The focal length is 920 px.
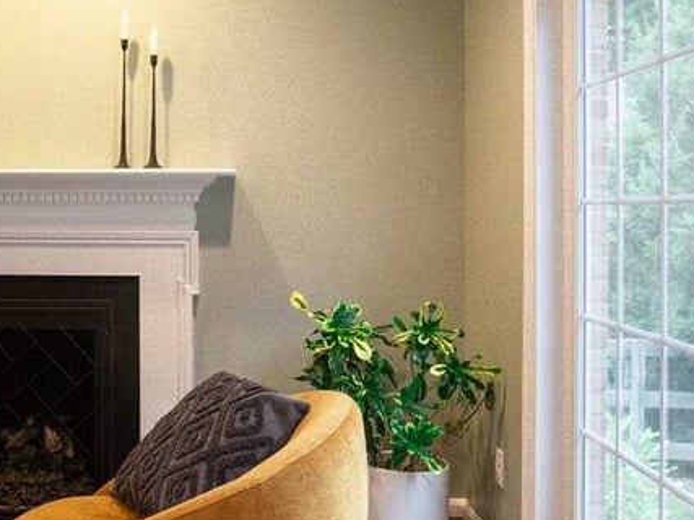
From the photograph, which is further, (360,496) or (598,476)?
(598,476)

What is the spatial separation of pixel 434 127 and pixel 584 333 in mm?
1175

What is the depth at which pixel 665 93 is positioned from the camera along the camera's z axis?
2.24 meters

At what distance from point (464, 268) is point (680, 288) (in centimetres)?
147

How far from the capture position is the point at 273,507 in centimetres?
176

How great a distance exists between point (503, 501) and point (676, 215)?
1353 mm

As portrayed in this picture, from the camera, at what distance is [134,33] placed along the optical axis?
342 cm

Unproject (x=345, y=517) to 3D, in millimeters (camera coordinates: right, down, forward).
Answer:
(-16, 521, 1917)

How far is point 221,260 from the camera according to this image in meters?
3.50

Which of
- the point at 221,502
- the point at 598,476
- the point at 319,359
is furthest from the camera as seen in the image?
the point at 319,359

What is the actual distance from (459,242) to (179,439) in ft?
5.61

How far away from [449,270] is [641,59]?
140 centimetres

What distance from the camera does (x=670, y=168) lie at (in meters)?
2.22

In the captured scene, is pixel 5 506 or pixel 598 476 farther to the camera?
pixel 5 506

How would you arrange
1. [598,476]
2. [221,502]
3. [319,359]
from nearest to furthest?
1. [221,502]
2. [598,476]
3. [319,359]

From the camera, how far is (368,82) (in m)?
3.54

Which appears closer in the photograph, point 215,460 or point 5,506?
point 215,460

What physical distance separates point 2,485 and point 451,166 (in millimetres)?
2084

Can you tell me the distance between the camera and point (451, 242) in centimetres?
362

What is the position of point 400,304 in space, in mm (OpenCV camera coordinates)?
(178, 167, 3598)

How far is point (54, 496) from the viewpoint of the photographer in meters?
3.36

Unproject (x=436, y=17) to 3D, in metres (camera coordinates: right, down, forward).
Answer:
(0.31, -0.92, 3.57)

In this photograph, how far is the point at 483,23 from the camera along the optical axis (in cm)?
334
